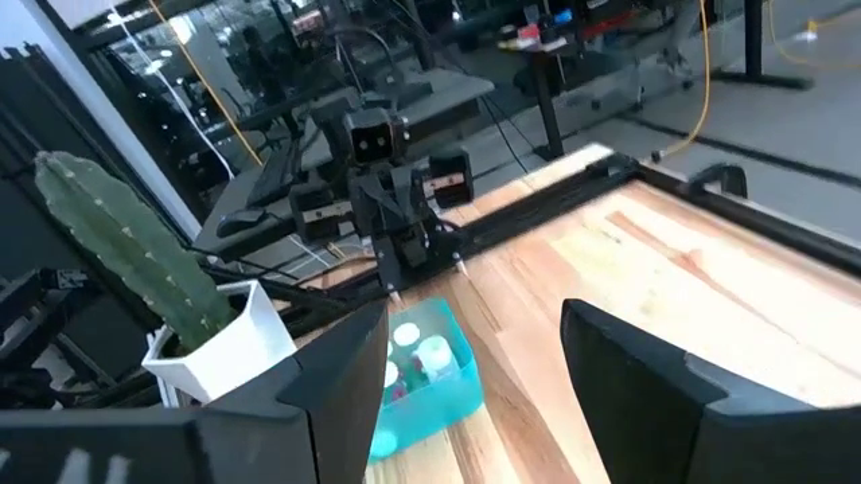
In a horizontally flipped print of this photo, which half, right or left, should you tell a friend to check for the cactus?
Right
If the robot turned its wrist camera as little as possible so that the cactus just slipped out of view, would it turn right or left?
Right
